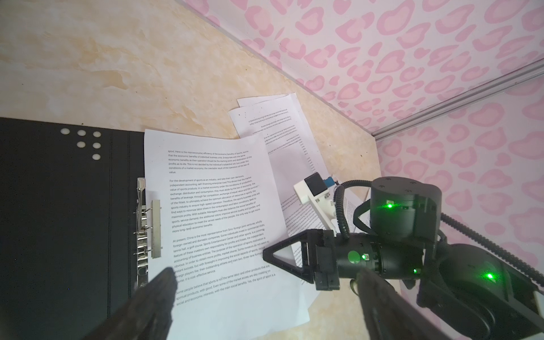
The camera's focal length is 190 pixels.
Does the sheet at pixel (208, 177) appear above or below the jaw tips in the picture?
above
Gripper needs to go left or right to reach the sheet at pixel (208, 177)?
left
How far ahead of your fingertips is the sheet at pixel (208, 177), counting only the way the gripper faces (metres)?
0.225 m
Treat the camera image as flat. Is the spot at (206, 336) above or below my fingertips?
below
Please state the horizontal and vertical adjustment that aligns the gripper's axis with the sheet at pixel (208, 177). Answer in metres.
0.092 m left and 0.070 m down
